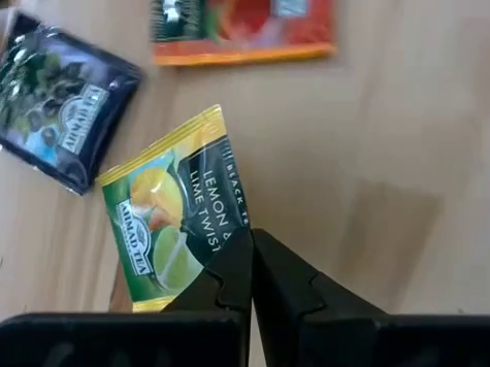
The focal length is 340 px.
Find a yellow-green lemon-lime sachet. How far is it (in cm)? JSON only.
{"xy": [167, 210], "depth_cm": 12.9}
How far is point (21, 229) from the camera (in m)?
0.167
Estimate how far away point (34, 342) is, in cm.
3.5
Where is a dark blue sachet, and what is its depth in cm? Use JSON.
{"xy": [58, 103], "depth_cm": 16.0}
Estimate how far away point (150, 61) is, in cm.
15.1
